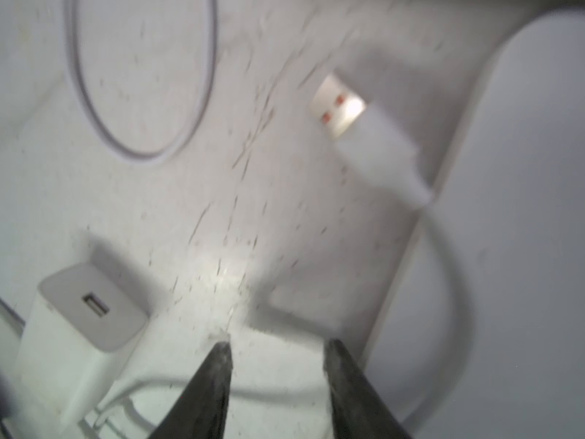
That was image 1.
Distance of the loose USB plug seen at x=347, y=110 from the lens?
3.0 inches.

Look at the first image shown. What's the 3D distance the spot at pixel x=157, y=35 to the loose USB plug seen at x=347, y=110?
3.0 inches.

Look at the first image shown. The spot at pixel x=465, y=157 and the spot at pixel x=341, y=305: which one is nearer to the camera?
The spot at pixel x=465, y=157.

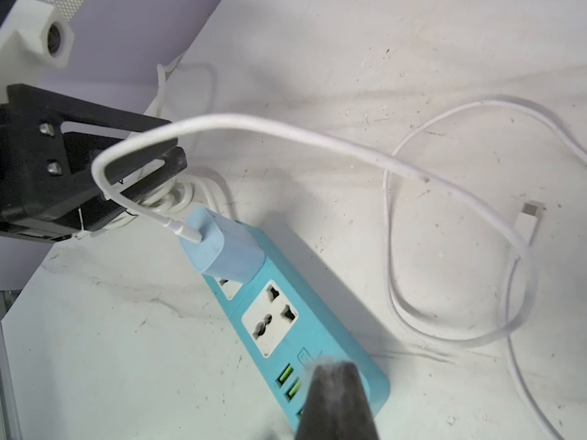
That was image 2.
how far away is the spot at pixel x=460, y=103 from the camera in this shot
8.9 inches.

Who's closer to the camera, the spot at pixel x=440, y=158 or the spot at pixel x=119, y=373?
The spot at pixel x=440, y=158.

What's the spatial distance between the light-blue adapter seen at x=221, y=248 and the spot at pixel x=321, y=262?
3.0 inches.

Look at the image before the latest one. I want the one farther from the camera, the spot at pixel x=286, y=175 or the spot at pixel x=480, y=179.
The spot at pixel x=286, y=175.

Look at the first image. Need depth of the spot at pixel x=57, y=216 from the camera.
4.6 inches.

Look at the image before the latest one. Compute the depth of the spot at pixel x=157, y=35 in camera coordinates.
3.4 inches.

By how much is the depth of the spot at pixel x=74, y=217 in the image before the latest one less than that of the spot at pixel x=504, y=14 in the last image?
4.4 inches.

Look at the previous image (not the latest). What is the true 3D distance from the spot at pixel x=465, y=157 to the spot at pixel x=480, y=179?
0.3 inches.

